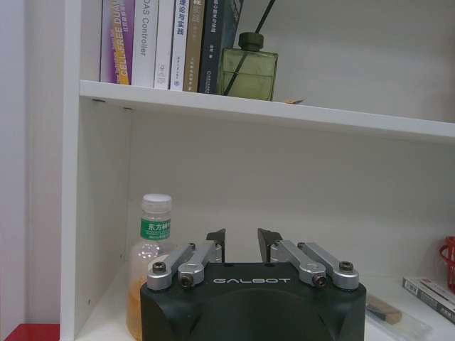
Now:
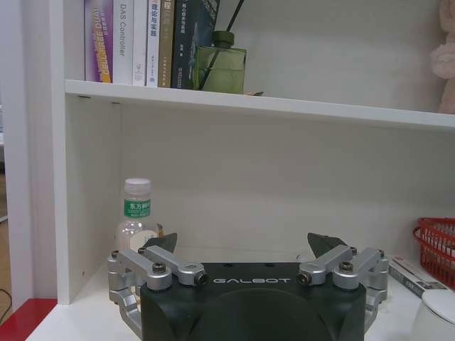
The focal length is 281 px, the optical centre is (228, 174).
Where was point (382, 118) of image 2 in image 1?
[433, 132]
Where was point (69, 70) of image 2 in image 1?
[84, 70]
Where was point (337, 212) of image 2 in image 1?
[359, 229]
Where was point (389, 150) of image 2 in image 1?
[416, 165]
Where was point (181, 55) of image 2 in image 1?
[211, 56]
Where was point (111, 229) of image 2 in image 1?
[117, 247]
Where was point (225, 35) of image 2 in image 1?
[253, 37]
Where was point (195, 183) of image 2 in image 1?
[209, 197]
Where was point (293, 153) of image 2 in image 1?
[315, 166]
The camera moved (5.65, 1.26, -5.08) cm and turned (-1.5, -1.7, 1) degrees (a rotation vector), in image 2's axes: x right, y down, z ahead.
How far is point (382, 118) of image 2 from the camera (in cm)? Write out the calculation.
Same point in image 1: (433, 132)
Lens distortion: small
Corrected for the turn = (433, 132) rotated by (1.5, 1.7, -1) degrees = (446, 120)
Parallax in x = 446 - 382 = 64 px
Pixels from centre = 446 - 228 = 218 px
Depth = (focal length · move right - pixels from centre · move ahead) / parallax = (281 · 5.65 - 218 · (-5.08)) / 64 = (1587.65 - (-1107.44)) / 64 = 2695.09 / 64 = 42.1 cm
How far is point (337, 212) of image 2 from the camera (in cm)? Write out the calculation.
Same point in image 1: (359, 229)
Lens distortion: small
Corrected for the turn = (359, 229) rotated by (1.5, 1.7, -1) degrees = (370, 220)
Parallax in x = 370 - 337 = 33 px
Pixels from centre = 370 - 228 = 142 px
Depth = (focal length · move right - pixels from centre · move ahead) / parallax = (281 · 5.65 - 142 · (-5.08)) / 33 = (1587.65 - (-721.36)) / 33 = 2309.01 / 33 = 70.0 cm
